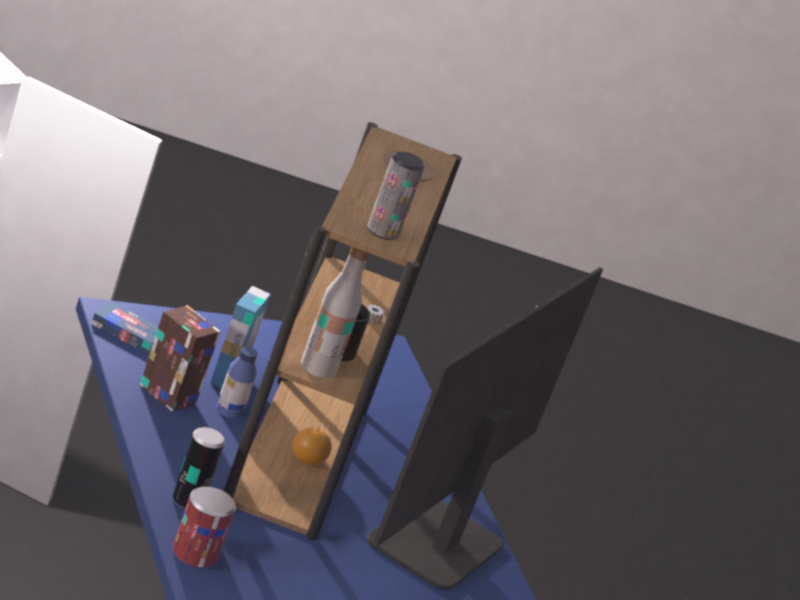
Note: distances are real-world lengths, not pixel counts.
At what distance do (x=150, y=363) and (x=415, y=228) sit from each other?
24.13 inches

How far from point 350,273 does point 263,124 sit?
323.5 centimetres

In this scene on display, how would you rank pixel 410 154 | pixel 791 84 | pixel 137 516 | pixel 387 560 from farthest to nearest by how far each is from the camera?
1. pixel 791 84
2. pixel 137 516
3. pixel 387 560
4. pixel 410 154

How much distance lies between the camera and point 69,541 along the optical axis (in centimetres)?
527.9

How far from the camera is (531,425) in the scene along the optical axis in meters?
4.26

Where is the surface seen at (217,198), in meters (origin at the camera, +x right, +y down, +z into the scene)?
(-0.508, -0.282, 6.842)

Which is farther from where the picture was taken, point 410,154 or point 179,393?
point 179,393

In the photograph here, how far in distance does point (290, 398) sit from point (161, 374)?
0.858ft

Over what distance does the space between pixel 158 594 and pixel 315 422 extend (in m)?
1.05

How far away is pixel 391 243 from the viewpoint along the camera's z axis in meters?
3.82

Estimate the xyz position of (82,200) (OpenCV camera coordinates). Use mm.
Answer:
(-651, -204, 5043)

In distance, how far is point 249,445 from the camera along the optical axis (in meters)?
3.98

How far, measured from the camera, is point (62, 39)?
6.97 meters

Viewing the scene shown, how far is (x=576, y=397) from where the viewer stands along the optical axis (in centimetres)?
652.7

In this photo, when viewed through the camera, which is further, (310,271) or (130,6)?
(130,6)

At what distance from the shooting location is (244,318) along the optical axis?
4271mm

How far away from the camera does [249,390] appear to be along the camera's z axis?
4.25m

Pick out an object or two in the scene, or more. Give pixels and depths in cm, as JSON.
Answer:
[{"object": "box", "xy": [241, 331], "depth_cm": 428.3}, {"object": "can", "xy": [204, 527], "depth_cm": 382.3}]
